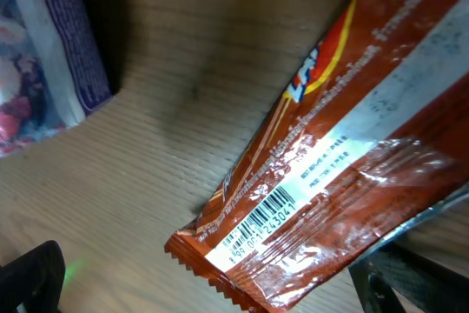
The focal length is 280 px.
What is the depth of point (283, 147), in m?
0.085
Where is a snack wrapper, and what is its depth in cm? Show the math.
Location: (360, 153)
Edges: (281, 97), (427, 207)
Size in the image = sqrt((427 - 281)^2 + (207 - 97)^2) = 183 px
Physical size ≈ 4.8 cm
Distance from the camera = focal length * physical size / size in the image = 280 * 4.8 / 183 = 7.3 cm
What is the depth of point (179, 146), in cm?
11.6
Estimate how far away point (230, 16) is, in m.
0.081
